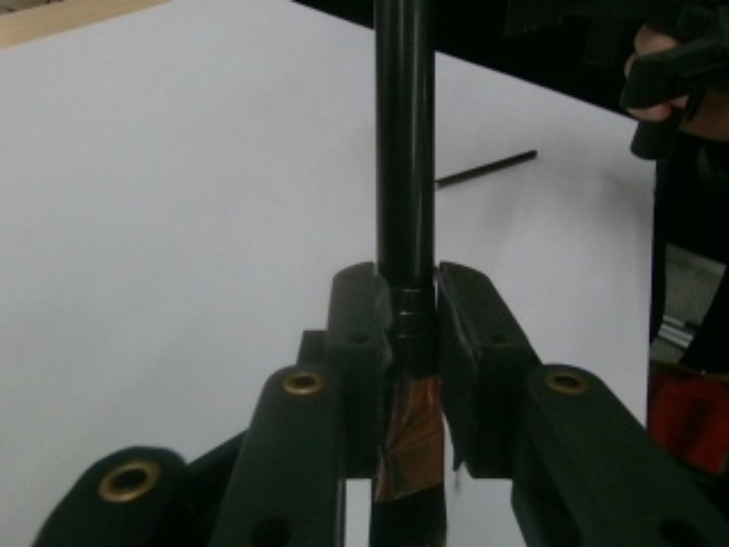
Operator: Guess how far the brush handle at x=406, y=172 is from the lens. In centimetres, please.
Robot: Estimated at 8.1cm.
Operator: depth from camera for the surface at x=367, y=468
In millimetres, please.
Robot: It's roughly 77mm from the lens.
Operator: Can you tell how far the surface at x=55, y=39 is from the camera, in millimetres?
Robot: The camera is 402mm from the surface at x=55, y=39.
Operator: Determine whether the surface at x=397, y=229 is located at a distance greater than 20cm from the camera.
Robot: No
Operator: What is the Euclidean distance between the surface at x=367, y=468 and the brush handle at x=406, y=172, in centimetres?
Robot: Estimated: 4.8cm.
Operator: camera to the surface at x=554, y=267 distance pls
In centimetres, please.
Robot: The depth is 31.3cm.
